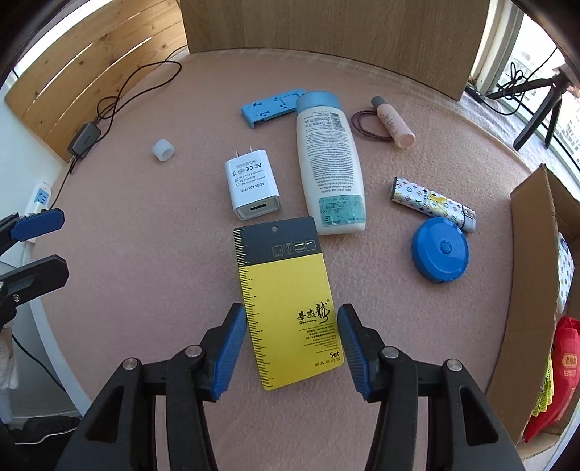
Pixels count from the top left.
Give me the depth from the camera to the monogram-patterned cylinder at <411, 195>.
It's 17.0 centimeters away.
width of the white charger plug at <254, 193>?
Just about 3.8 centimeters.
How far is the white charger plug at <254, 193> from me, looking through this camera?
Roughly 17.3 centimeters.
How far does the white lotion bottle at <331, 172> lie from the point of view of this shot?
Depth: 16.5 centimeters.
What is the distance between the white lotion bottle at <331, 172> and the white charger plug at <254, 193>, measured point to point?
I get 6.3 centimeters.
